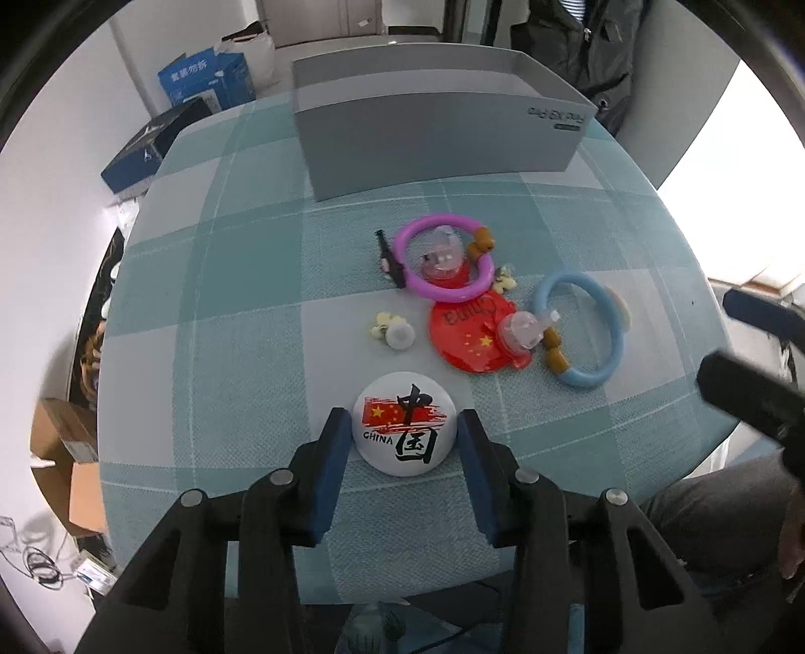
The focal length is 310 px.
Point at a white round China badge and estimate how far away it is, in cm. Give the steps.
Position in the image: (403, 416)
Edges: (404, 372), (404, 476)
Apparent size = 476 - 372 = 104 px
Real size: about 4.3 cm
Depth = focal length * real size / apparent size = 310 * 4.3 / 104 = 12.8 cm
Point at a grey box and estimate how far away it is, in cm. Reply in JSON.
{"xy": [403, 112], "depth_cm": 12.1}
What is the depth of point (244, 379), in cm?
12.9
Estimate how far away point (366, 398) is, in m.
0.123
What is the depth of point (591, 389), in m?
0.132
